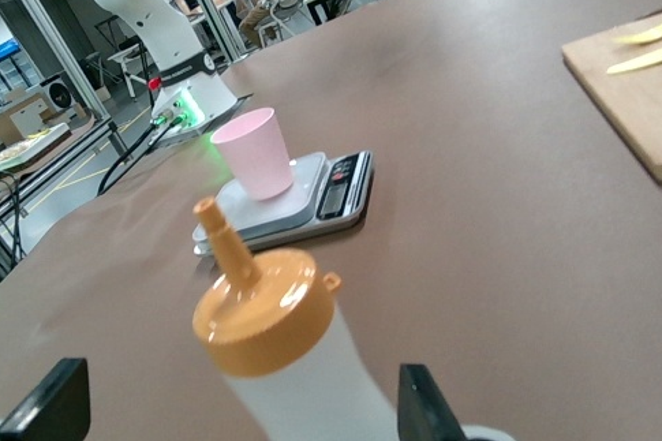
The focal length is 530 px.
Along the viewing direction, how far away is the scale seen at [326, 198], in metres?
Approx. 0.570 metres.
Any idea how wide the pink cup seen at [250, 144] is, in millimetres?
Approx. 65 millimetres.
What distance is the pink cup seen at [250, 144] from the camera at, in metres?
Approx. 0.551 metres.
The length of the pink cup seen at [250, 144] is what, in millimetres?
Approx. 102 millimetres.
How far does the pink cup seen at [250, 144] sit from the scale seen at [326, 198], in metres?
Approx. 0.101 metres.
